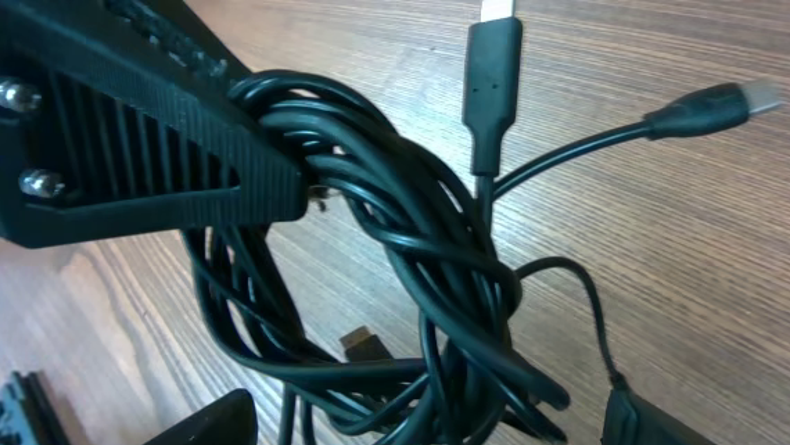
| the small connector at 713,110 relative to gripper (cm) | right by 6; up by 6; forward by 3 |
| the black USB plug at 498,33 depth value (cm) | 10 |
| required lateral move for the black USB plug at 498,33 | right |
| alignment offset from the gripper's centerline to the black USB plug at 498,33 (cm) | right by 1; up by 7 |
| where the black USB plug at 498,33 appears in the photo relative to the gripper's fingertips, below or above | above |
